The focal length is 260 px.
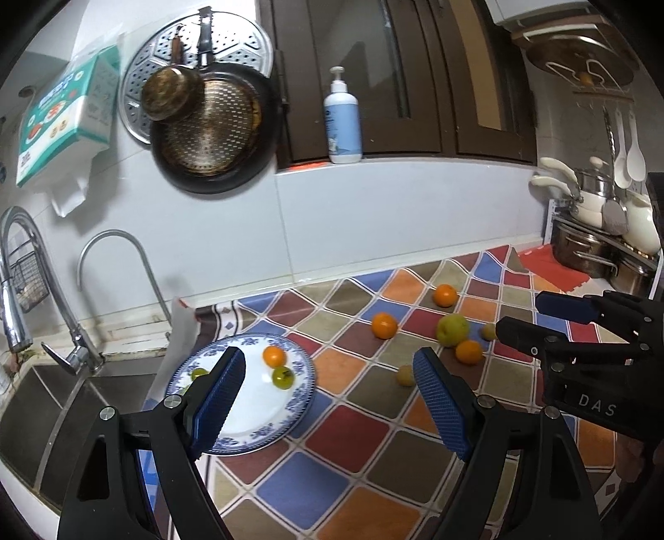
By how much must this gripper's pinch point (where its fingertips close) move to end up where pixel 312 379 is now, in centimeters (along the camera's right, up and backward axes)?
(-2.2, -8.9, -17.6)

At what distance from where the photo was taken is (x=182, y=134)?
0.962 feet

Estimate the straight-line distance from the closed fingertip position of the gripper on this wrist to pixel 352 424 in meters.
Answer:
0.175

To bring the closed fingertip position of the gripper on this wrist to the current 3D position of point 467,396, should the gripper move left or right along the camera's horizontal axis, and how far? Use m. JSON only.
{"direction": "right", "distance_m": 0.049}

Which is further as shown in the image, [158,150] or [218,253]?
[218,253]

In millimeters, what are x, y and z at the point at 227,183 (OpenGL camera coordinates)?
(-166, 160, -370)

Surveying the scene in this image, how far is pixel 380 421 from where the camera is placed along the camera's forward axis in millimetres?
251

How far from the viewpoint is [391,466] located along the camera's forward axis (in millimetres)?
199

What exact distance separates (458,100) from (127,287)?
2.831 ft

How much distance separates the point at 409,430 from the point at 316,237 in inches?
13.74

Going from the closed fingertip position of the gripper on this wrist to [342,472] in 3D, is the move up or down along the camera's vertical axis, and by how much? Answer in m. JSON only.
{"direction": "down", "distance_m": 0.152}

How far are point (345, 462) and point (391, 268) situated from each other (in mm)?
365

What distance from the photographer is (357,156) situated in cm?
42.2

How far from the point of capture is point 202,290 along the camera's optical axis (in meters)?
0.458

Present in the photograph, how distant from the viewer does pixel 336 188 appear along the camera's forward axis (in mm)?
427

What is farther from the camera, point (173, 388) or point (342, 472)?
point (173, 388)

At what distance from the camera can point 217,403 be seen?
7.9cm

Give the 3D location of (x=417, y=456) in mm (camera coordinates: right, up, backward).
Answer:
(88, -175, -203)

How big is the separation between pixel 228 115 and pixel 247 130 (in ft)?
0.132

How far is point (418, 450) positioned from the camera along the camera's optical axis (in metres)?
0.209

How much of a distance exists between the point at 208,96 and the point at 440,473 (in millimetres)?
554

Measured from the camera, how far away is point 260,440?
9.06 inches

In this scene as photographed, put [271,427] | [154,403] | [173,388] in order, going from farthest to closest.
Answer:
1. [173,388]
2. [154,403]
3. [271,427]

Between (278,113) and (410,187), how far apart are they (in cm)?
27.6

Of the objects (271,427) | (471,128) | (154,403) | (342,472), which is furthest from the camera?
(471,128)

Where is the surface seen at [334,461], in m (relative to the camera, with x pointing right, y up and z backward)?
(0.005, -0.182, -0.212)
